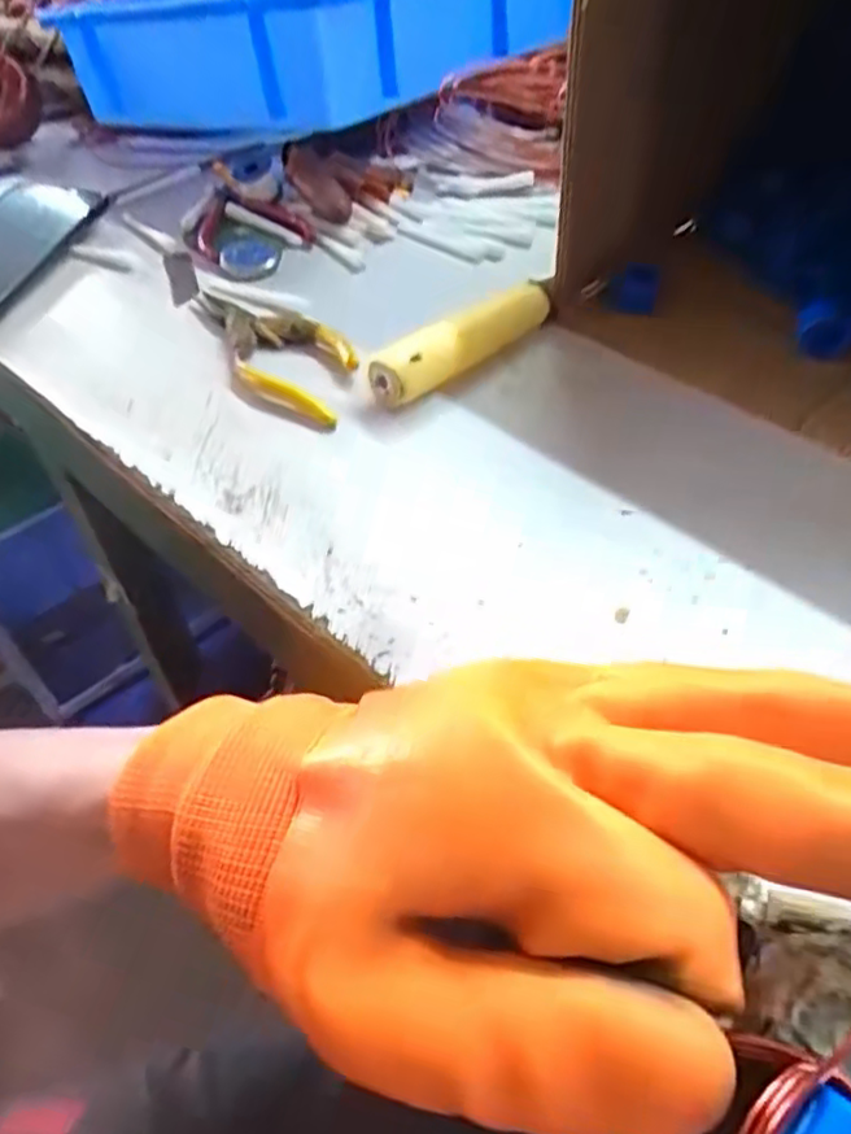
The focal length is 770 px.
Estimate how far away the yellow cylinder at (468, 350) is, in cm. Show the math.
Edge pixels: (370, 389), (550, 299)
Real span across the view ~ 10.9 cm
Span in pixels = sqrt((550 - 370)**2 + (389 - 299)**2) = 201 px
Distance = focal length * real span / span in pixels = 770 * 10.9 / 201 = 41.8 cm
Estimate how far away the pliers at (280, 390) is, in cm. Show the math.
Edge pixels: (198, 301), (357, 369)
Real span across the view ~ 9.8 cm
Span in pixels = sqrt((357 - 198)**2 + (369 - 301)**2) = 173 px
Distance = focal length * real span / span in pixels = 770 * 9.8 / 173 = 43.6 cm
